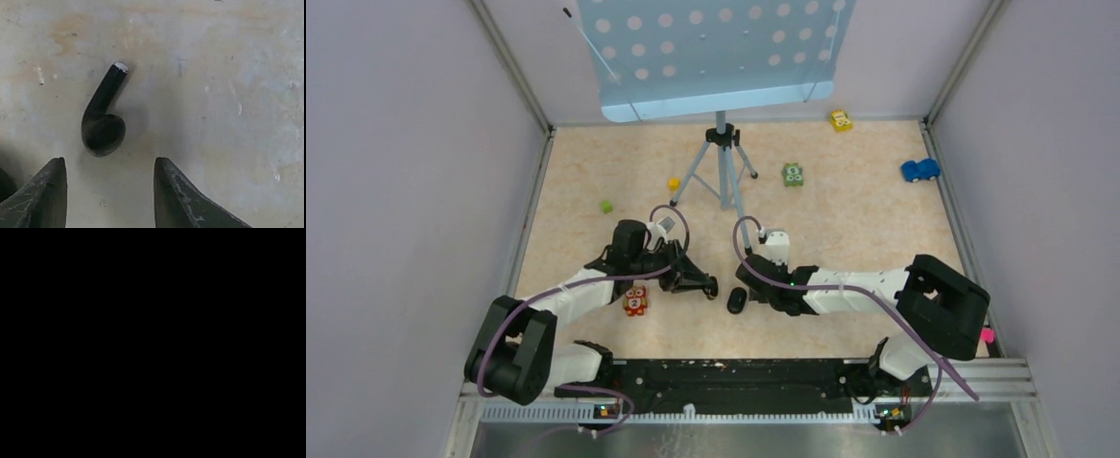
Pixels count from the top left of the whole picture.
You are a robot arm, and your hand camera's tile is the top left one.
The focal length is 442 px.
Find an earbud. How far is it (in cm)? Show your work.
Position in the image: (103, 125)
Endpoints: (101, 156), (107, 71)
Span in pixels = √((107 − 101)² + (156 − 71)²) = 85 px
Physical span ≈ 2.9 cm
Depth = focal length × physical span / span in pixels = 442 × 2.9 / 85 = 15.1 cm
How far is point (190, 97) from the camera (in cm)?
15.0
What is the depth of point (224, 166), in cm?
15.3
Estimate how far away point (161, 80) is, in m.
0.15
